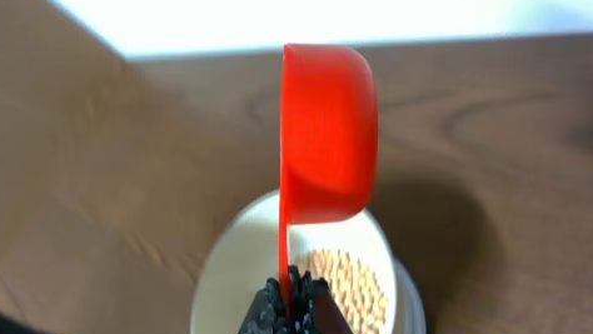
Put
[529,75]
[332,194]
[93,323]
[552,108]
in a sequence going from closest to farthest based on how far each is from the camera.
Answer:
[332,194] < [552,108] < [529,75] < [93,323]

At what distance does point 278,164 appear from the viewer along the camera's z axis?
1.627 ft

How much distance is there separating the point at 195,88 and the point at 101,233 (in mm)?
286

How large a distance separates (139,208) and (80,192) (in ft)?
0.705

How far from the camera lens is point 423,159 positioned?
39.1 cm

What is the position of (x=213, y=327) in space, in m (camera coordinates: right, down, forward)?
(-0.067, 0.129, 0.321)

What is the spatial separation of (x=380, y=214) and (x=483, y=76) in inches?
6.52

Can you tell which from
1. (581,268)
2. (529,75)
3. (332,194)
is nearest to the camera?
(332,194)

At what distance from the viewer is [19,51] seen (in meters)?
0.800

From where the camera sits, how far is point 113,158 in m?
0.740

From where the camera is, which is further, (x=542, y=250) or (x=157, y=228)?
(x=157, y=228)

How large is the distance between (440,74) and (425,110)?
4.4 centimetres

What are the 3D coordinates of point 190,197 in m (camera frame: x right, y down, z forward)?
(-0.148, 0.042, 0.562)

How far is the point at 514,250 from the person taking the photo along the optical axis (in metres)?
0.311

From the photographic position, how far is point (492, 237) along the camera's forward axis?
1.065ft

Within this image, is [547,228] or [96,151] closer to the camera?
[547,228]

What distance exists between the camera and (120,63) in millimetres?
941

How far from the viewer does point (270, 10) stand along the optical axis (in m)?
0.531

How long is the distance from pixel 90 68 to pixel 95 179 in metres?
0.305

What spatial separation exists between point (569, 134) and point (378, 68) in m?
0.213

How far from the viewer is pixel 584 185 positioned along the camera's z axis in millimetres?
306

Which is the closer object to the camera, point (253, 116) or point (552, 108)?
point (552, 108)

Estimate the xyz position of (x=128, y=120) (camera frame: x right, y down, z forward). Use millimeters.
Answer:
(-328, -90, 780)
